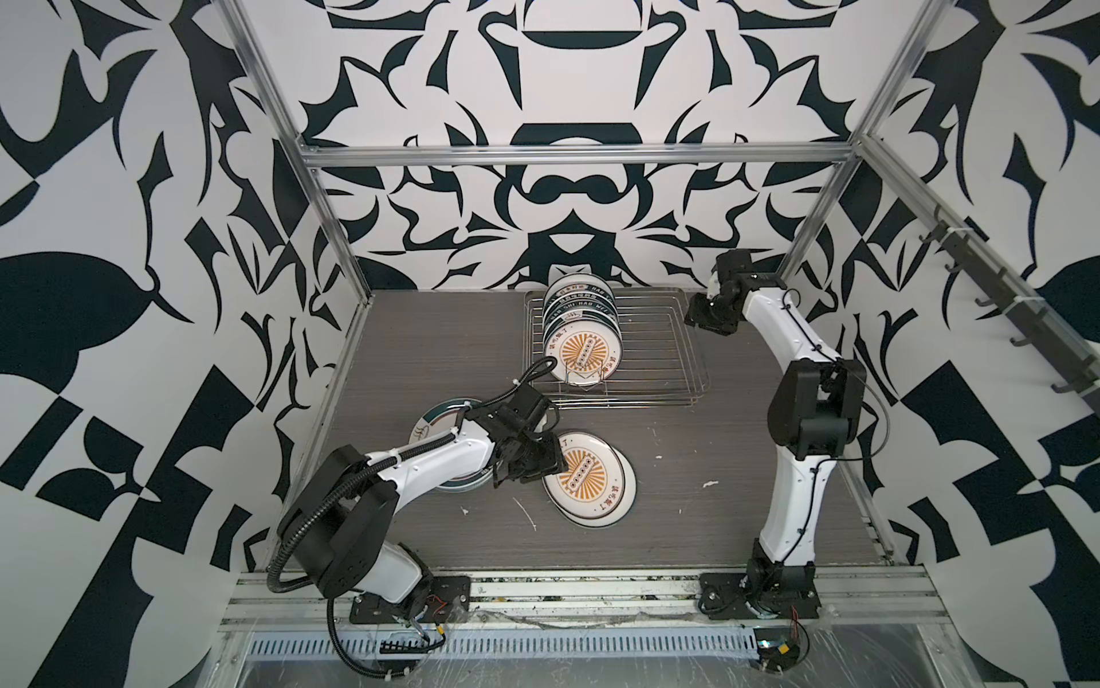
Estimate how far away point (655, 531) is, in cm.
82.6
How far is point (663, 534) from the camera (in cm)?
82.7
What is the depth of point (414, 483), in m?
0.50
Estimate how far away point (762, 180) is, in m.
1.02
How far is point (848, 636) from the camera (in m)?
0.72
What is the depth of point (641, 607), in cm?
75.0
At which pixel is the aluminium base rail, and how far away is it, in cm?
(907, 600), 77.4 cm
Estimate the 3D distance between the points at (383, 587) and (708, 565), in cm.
56.1
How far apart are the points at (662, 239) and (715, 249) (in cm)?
15.2
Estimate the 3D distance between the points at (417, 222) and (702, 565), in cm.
98.6
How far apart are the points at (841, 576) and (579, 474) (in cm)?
50.7
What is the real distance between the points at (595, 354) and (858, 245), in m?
0.62
